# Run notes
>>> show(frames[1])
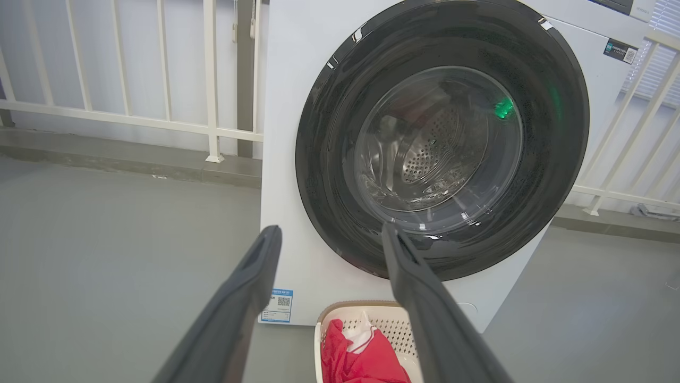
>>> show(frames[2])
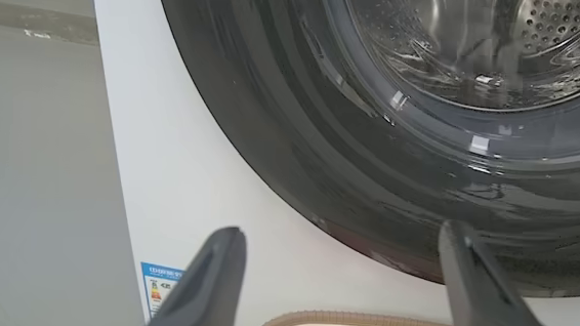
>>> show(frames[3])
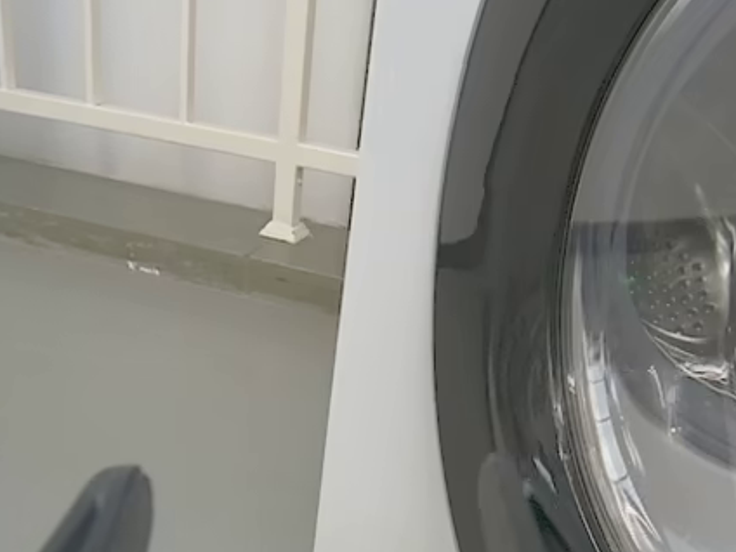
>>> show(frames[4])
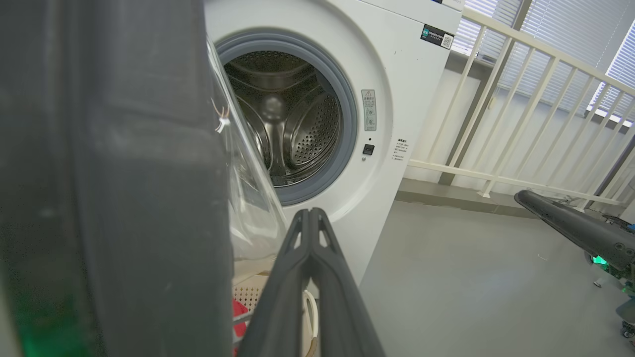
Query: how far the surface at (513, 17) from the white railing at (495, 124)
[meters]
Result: 0.533
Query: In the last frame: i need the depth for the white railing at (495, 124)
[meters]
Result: 1.261
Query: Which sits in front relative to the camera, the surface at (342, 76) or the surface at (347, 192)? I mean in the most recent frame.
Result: surface at (342, 76)
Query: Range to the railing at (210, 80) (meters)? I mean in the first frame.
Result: 0.928
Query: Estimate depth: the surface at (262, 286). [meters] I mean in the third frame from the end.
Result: 0.483
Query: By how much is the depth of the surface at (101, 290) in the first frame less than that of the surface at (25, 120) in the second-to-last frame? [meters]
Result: 0.898
